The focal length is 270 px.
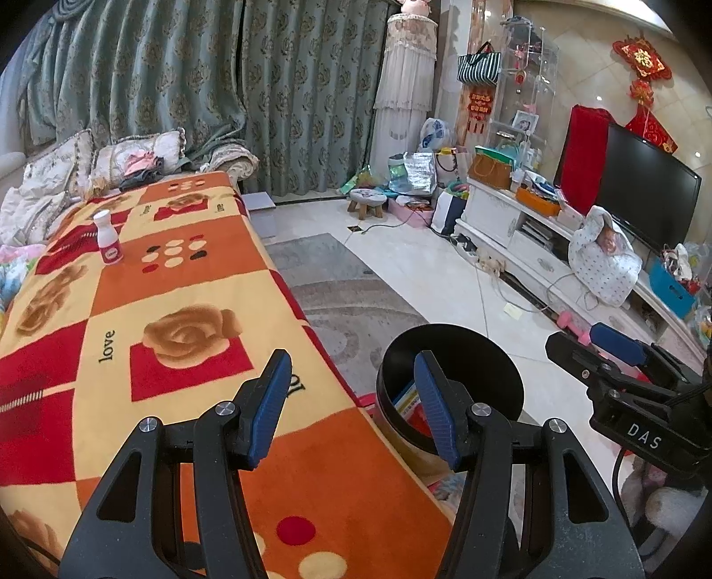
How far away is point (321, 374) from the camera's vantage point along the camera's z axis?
0.288 m

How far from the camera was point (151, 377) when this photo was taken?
0.241 m

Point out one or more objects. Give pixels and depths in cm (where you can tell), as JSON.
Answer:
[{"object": "blanket", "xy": [187, 284], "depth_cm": 37.5}, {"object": "small white bottle", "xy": [106, 242]}, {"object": "white TV stand", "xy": [524, 231], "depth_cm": 136.4}]

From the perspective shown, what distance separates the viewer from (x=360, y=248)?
5.104 ft

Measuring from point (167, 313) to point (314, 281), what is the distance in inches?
36.57

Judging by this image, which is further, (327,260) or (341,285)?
(327,260)

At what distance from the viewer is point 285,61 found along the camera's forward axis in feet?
4.762

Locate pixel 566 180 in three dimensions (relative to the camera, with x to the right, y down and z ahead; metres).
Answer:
(1.323, -0.683, 1.206)

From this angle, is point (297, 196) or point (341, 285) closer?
point (341, 285)

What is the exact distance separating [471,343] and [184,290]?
0.448m

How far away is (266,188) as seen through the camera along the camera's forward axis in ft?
6.588

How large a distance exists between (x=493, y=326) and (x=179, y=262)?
1.214 m

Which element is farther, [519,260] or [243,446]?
[519,260]

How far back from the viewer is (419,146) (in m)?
1.961

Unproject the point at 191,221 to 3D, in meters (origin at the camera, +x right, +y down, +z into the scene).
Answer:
(-0.380, -0.164, 0.552)

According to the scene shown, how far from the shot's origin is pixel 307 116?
1.823 metres

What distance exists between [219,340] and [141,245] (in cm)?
36.0

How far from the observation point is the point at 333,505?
0.177 meters
